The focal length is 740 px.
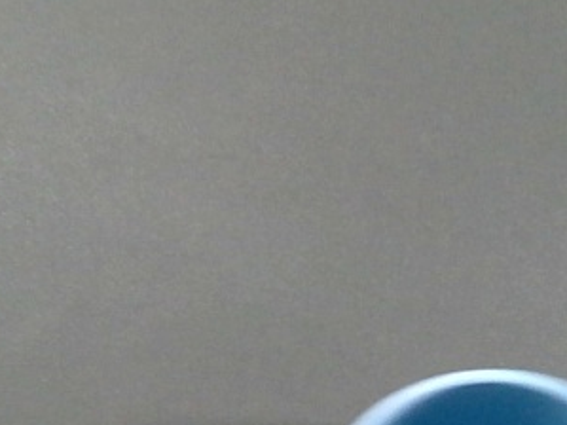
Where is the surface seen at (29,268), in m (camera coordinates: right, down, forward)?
(-0.094, 0.021, 0.270)

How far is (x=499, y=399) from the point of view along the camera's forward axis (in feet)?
0.69

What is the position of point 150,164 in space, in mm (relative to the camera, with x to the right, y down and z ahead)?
(-50, -18, 280)

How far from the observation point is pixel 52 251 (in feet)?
0.89

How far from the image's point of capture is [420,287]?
0.27 metres

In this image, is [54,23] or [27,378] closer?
[27,378]

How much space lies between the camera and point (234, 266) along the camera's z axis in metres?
0.27

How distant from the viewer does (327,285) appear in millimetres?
266

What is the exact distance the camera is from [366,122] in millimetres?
282

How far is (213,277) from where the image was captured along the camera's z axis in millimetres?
268

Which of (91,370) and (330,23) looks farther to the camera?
(330,23)

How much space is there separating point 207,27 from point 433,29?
0.09 metres

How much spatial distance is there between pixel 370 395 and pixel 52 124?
0.514 feet

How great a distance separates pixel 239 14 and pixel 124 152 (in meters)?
0.07

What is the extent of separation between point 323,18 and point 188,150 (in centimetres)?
7.4

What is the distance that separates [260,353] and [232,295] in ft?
0.08

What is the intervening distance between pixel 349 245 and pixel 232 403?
71mm

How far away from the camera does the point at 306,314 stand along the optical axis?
26.4 centimetres

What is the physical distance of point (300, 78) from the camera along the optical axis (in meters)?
0.29

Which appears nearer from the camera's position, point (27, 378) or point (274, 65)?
point (27, 378)

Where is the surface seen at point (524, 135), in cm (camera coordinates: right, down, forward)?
(9.0, -2.8, 28.0)
